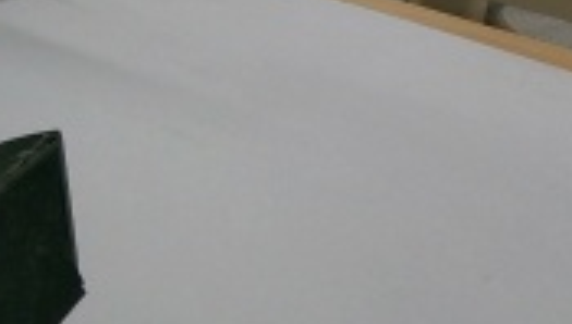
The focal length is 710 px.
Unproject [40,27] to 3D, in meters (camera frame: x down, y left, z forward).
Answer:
(-0.079, 0.143, 0.422)

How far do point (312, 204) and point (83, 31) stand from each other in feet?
0.69

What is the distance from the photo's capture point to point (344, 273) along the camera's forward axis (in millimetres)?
256

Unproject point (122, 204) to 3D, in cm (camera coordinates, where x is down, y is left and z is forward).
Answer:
(1.6, 6.3, 28.1)

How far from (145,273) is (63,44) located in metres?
0.20

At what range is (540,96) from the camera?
15.43 inches

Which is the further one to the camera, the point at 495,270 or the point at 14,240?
the point at 495,270

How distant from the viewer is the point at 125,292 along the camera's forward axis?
0.24m

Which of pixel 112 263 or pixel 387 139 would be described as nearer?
pixel 112 263

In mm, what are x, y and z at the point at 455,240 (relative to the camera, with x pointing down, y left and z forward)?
(30, -67, 276)

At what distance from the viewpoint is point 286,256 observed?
0.26m

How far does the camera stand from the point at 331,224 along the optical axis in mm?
279

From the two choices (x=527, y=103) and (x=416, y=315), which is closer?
(x=416, y=315)

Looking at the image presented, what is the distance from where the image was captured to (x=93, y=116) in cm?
33.9

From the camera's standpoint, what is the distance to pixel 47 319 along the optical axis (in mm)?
91

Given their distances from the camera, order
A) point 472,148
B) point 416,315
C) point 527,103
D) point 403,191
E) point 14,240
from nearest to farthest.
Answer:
1. point 14,240
2. point 416,315
3. point 403,191
4. point 472,148
5. point 527,103

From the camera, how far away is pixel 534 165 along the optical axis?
0.33 metres

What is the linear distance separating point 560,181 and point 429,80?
0.359 feet

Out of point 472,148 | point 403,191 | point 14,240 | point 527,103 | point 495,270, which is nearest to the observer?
point 14,240

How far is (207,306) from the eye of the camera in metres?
0.24

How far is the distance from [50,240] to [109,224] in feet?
0.60

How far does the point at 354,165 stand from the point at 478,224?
62mm

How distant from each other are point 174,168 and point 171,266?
63 mm
